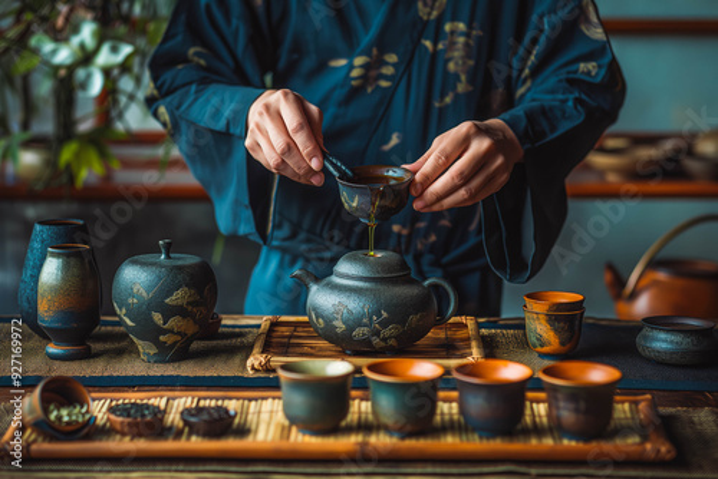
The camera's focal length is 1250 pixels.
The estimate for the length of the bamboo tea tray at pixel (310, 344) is 0.24 m.
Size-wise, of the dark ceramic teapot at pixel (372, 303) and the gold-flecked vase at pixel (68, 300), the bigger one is the dark ceramic teapot.
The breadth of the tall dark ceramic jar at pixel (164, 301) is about 0.10 m.
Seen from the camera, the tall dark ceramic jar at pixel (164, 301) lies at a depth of 1.24 m.
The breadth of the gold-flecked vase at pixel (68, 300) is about 0.06 m.
